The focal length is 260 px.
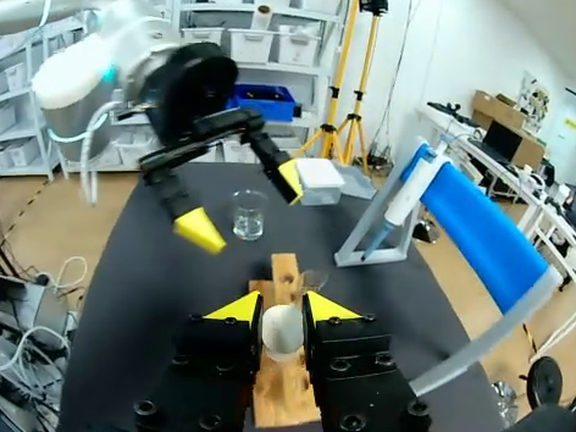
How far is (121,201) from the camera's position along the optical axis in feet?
5.43

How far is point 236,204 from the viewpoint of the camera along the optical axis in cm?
47.6

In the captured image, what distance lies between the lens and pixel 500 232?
207 mm

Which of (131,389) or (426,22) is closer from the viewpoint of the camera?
(131,389)

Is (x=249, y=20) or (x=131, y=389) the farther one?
(x=249, y=20)

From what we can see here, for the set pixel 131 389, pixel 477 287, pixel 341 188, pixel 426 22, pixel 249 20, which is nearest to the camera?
pixel 131 389

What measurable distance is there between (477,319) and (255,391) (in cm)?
164.3

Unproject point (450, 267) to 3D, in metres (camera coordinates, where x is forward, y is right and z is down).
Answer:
(1.586, 1.187, 0.394)

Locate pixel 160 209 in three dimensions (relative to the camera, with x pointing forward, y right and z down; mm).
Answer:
(552, -298, -13)

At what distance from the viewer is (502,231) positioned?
0.673 ft

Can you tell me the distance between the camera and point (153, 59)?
0.20m

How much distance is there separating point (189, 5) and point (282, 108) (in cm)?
100.6

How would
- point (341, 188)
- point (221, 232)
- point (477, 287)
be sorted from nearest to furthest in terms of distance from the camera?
point (221, 232), point (341, 188), point (477, 287)

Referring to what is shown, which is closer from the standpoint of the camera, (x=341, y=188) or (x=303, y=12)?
(x=341, y=188)

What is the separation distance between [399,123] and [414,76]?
571 mm

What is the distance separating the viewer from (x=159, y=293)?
386 mm

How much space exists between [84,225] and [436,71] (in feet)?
11.71

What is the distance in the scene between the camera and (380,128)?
2.52 m

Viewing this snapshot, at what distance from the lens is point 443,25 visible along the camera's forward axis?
180.2 centimetres

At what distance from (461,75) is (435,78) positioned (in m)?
0.46

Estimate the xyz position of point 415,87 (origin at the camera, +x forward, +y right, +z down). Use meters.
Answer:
(2.264, 1.376, -1.357)

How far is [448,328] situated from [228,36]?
201.8 centimetres

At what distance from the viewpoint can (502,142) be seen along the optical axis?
145.4cm
